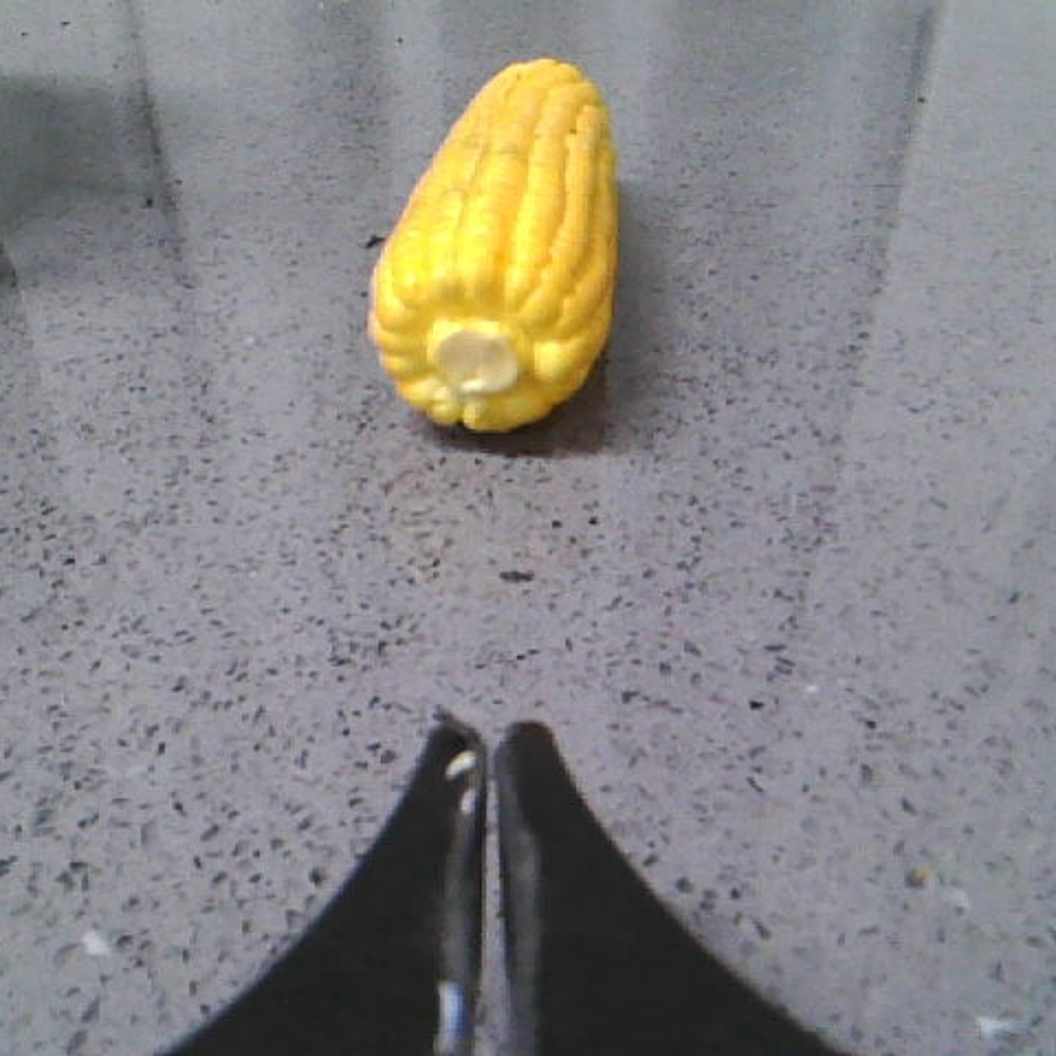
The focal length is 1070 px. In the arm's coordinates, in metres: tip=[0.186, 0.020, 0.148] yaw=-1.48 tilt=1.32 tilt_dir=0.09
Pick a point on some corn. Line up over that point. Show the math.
Corn: at (500, 243)
Going straight down, the gripper lands at: (495, 995)
Gap right in the image ≈ 0.004 m
Gap up in the image ≈ 0.128 m
Image right, in the arm's axes = (cos(yaw), sin(yaw)) = (cos(-1.48), sin(-1.48)) = (0.091, -0.996)
Image up, in the arm's axes = (-sin(yaw), cos(yaw)) = (0.996, 0.091)
Move = gap right * image right + gap up * image up = 0.004 * (0.091, -0.996) + 0.128 * (0.996, 0.091) = (0.128, 0.008) m
New position = tip + move = (0.186, 0.020) + (0.128, 0.008) = (0.314, 0.028) m
Distance to move = sqrt(0.128^2 + 0.008^2) = 0.128 m
Lined up before the move (within 0.02 m)? 0.128 >= 0.02, so no
